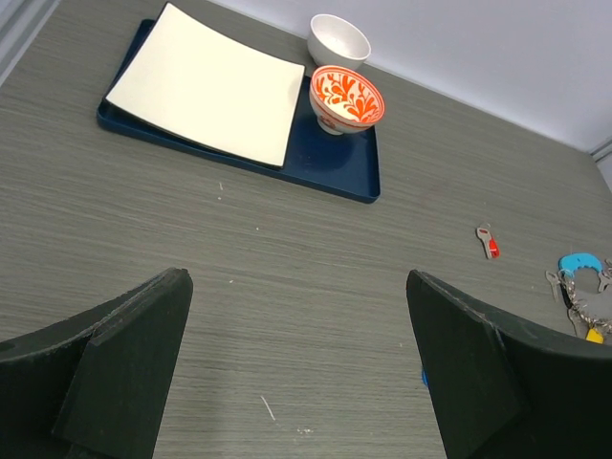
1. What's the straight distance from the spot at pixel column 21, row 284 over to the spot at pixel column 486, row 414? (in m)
0.354 m
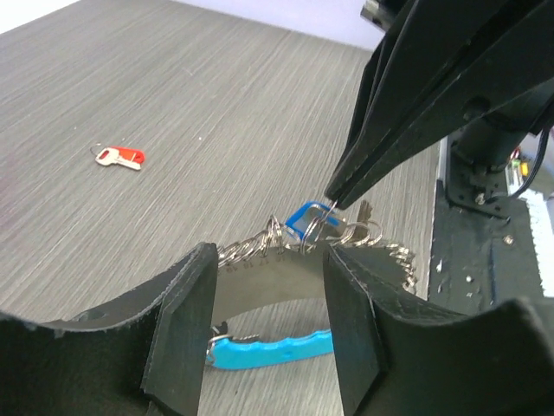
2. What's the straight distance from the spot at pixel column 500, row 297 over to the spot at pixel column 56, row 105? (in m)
0.551 m
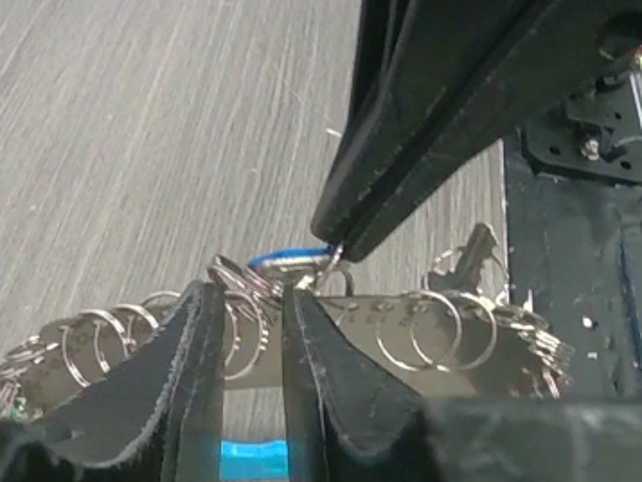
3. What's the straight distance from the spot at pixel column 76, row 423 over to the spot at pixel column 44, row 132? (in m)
0.316 m
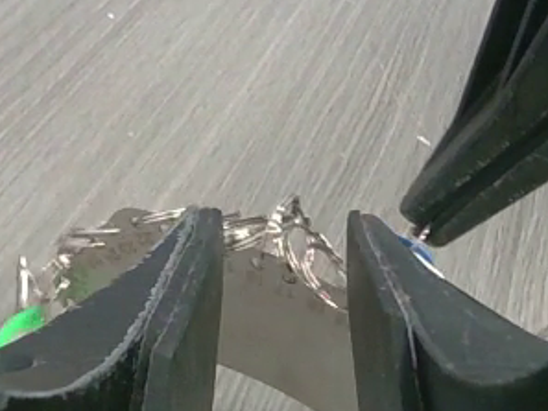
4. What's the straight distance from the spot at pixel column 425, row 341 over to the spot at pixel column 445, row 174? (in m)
0.092 m
